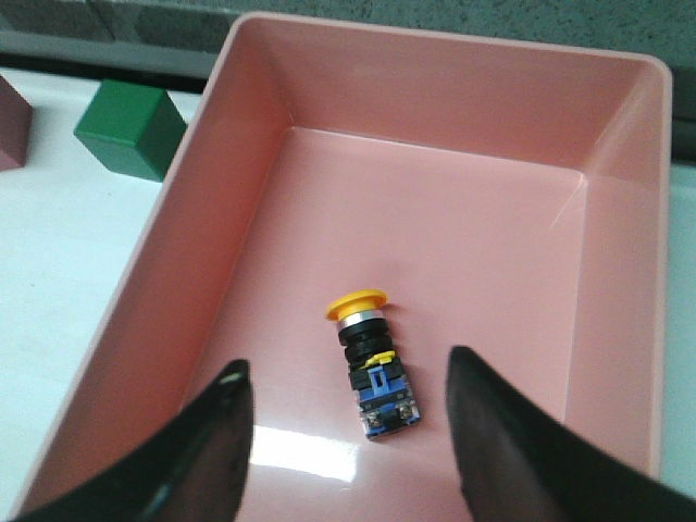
Q1. If I want to set a napkin beside the green cube at column 132, row 125 on the side away from the pink cube at column 15, row 120, which side of the green cube at column 132, row 125 is that in the image, left or right?
A1. right

Q2. Cutting the photo along a vertical line between the green cube at column 132, row 125 and the pink cube at column 15, row 120, which half, right or left, would the green cube at column 132, row 125 end up in?
A2. right

